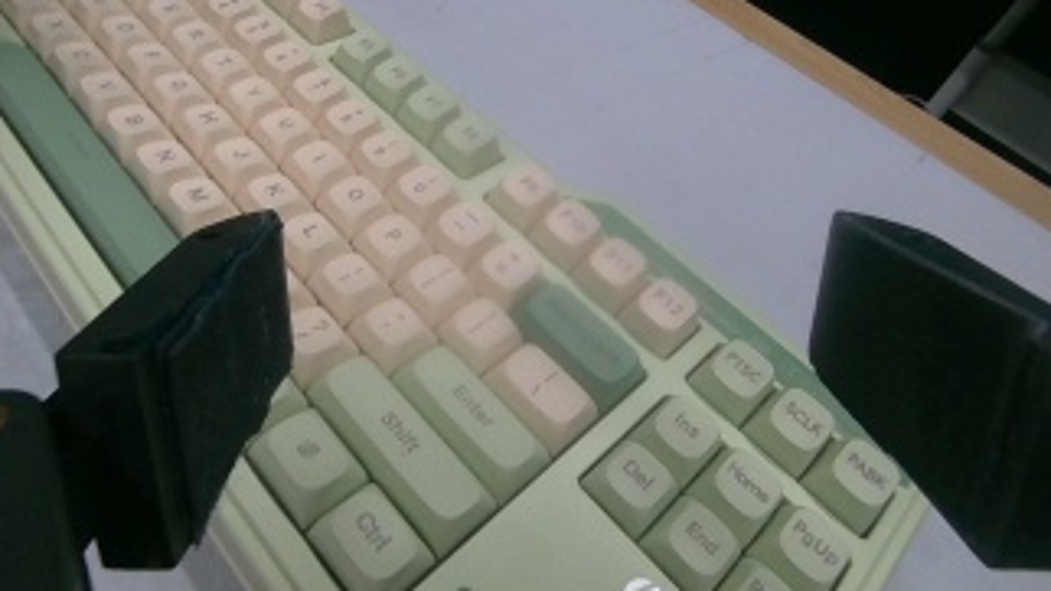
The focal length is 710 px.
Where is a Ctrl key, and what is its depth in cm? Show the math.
Pixel: (373, 550)
Endpoints: (337, 577), (403, 524)
Span in the image = sqrt((403 - 337)^2 + (577 - 524)^2) = 85 px
Actual span: about 1.7 cm
Depth = focal length * actual span / span in the image = 710 * 1.7 / 85 = 14.2 cm
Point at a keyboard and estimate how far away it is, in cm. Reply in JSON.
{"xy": [549, 448], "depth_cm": 17.5}
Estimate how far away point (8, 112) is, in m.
0.214
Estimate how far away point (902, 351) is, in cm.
8.3
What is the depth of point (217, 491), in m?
0.075
